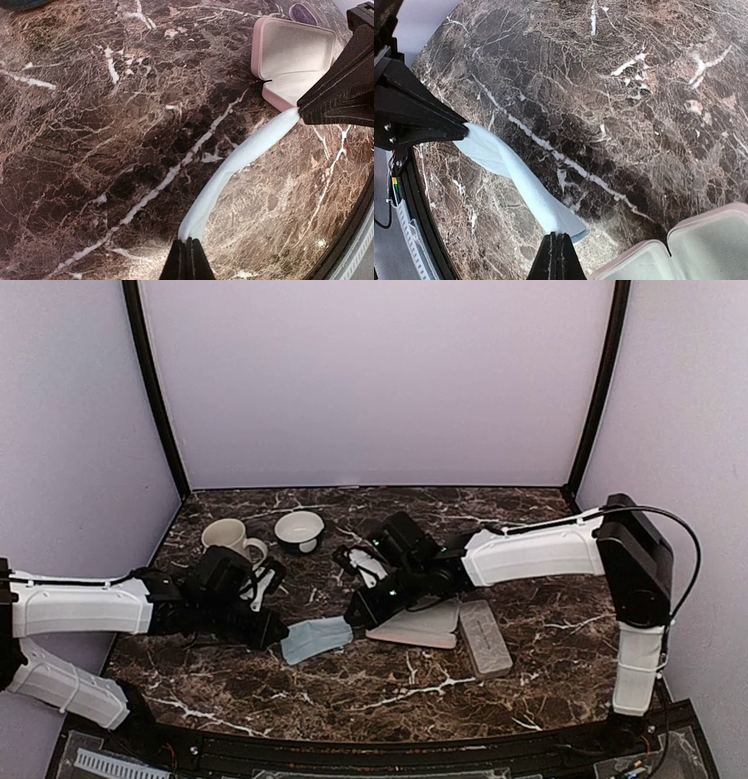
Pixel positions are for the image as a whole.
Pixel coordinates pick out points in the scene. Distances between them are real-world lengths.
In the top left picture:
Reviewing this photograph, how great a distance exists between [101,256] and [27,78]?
6.52 inches

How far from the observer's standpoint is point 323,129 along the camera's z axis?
0.229 m

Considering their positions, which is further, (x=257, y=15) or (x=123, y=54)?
(x=257, y=15)

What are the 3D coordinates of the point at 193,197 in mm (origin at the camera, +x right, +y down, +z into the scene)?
(9, 47, 162)

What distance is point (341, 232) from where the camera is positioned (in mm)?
212

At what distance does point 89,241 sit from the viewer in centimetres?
13.1

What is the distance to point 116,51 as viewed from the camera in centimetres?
16.6

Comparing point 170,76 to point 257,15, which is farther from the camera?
point 257,15

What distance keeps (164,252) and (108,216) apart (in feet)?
0.176

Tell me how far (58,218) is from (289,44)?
0.284m

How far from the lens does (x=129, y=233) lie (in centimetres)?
14.2

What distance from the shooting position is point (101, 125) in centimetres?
15.2

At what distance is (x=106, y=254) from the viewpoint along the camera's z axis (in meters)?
0.133

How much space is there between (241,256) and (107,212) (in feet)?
0.425

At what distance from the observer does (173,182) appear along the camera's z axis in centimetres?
16.0

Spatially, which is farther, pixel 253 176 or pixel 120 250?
pixel 253 176

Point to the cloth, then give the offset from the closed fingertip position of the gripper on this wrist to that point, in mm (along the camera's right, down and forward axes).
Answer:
[234, 166], offset (26, -40, 14)

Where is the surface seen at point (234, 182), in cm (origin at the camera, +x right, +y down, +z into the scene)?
(4.7, 3.8, 17.4)
